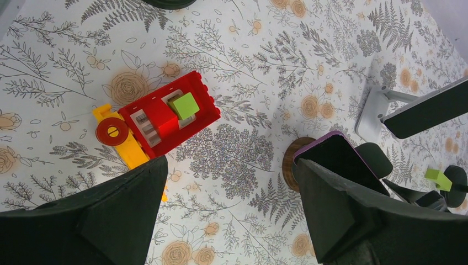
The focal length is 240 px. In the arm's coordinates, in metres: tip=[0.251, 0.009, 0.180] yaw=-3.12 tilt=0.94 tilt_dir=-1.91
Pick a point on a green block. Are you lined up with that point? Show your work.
Green block: at (184, 106)
Where the gripper would land, going straight down: (173, 147)
Error right in the image: about 0.006 m
Error up in the image: about 0.050 m
Image right, in the arm's axes = (cos(yaw), sin(yaw)) = (cos(-3.12), sin(-3.12)) = (-1.000, -0.022)
Image up, in the arm's axes = (-sin(yaw), cos(yaw)) = (0.022, -1.000)
Move = error right * image right + error up * image up = 0.006 * (-1.000, -0.022) + 0.050 * (0.022, -1.000) = (-0.005, -0.050) m
Goal = tip + move = (0.251, 0.009) + (-0.005, -0.050) = (0.246, -0.041) m
Distance to move = sqrt((-0.005)^2 + (-0.050)^2) = 0.050 m
Lined up (within 0.02 m)? 0.050 >= 0.02, so no
